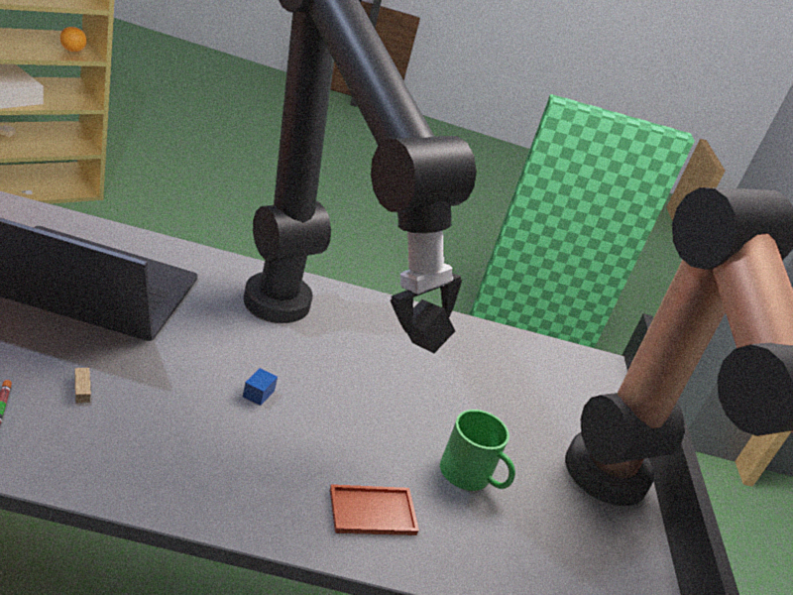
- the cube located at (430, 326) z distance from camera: 1.11 meters
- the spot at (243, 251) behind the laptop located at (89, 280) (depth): 1.70 meters
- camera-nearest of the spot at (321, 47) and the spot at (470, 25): the spot at (321, 47)
